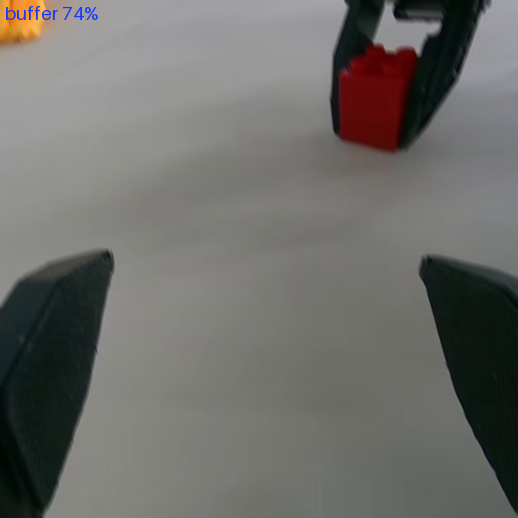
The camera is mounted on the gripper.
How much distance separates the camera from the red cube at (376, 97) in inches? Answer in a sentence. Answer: By my estimate, the red cube at (376, 97) is 8.8 inches from the camera.
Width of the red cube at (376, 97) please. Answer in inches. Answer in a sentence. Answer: The physical width of the red cube at (376, 97) comes out to 1.3 inches.
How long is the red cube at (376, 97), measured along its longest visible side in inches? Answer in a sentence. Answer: The object referred to as the red cube at (376, 97) is roughly 1.9 inches long.
